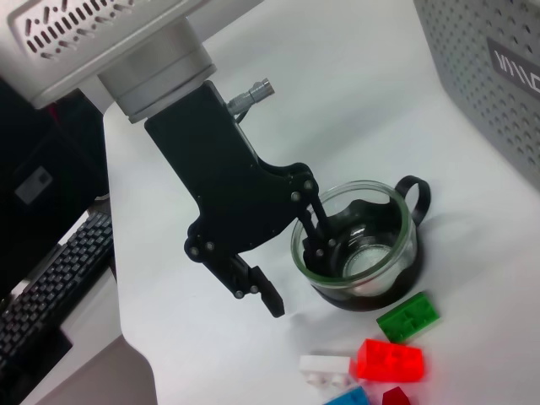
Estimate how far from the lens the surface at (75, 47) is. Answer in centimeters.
19.7 cm

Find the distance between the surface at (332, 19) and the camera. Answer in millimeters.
560 mm

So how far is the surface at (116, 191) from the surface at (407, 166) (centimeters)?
31.9 cm

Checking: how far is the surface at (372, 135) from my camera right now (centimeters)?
41.6 cm

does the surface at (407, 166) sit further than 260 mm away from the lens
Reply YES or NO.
YES

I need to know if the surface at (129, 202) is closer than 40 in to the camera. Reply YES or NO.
YES

